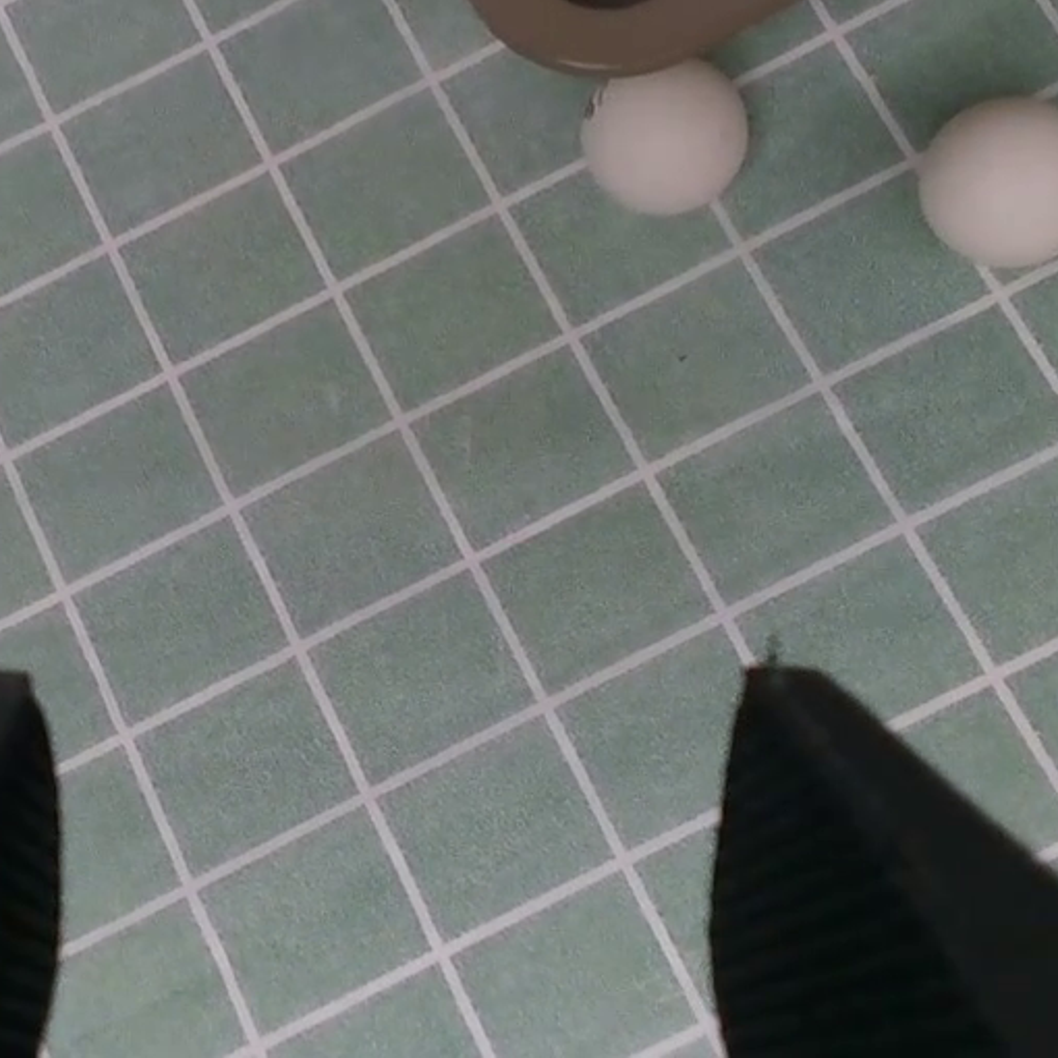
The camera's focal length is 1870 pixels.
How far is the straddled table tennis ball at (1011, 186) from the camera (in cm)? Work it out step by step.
Physical span: about 3.9 cm
Edges: (1011, 98), (1011, 268)
Span in the image = 268 - 98 = 170 px
Distance from the camera = focal length * physical span / span in the image = 1870 * 3.9 / 170 = 42.9 cm
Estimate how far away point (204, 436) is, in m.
0.48
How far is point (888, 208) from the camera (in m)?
0.47
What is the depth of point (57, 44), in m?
0.51
